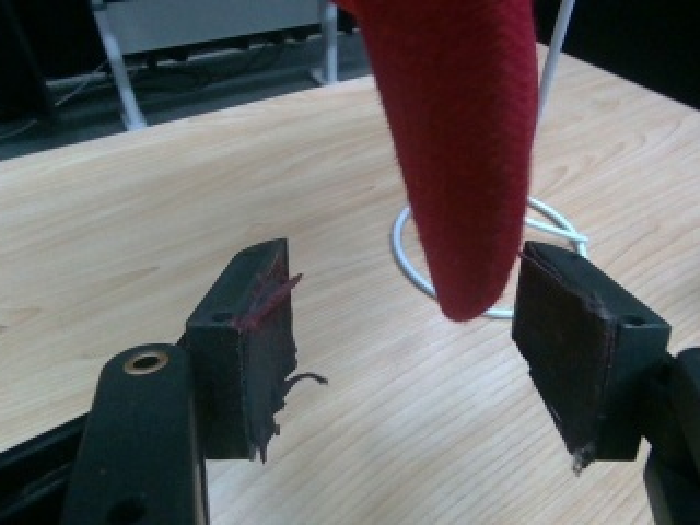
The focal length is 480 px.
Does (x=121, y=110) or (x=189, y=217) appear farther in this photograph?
(x=121, y=110)

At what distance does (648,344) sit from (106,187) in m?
0.403

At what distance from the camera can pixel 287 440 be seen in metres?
0.235

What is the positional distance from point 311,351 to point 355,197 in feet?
0.491

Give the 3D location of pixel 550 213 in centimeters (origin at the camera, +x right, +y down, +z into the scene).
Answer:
(15.6, -3.8, 36.5)

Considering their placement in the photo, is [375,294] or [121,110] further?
[121,110]

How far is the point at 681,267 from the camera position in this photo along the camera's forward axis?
32.8cm

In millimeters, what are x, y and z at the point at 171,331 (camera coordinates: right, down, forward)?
(-105, 41, 283)

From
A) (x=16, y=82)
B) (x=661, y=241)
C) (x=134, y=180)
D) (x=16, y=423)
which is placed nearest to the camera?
(x=16, y=423)

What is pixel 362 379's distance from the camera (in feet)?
0.858

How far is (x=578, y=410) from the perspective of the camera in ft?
0.256

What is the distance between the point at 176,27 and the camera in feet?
4.652

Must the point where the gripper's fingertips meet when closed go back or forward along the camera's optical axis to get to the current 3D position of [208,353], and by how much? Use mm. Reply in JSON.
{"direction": "back", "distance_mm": 40}

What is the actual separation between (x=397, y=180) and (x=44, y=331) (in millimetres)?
272

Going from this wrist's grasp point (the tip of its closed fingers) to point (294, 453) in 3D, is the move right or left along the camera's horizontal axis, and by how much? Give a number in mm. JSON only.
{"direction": "left", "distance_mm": 40}

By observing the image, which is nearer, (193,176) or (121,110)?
(193,176)

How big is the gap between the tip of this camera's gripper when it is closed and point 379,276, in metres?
0.207

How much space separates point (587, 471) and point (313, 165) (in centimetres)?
30.2

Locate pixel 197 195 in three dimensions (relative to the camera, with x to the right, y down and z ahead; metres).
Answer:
(-0.120, -0.053, 0.380)

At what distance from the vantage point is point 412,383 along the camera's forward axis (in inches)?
10.21

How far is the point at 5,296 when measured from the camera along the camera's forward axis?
300 millimetres

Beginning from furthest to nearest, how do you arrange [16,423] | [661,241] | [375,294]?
[661,241] > [375,294] > [16,423]

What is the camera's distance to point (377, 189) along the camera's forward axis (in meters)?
0.390

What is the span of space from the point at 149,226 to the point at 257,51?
1.955m

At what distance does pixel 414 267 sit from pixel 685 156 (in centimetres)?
31.4

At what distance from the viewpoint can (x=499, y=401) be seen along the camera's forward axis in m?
0.252

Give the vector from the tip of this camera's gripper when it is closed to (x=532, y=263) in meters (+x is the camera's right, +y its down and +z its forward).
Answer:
(0.023, -0.002, -0.019)
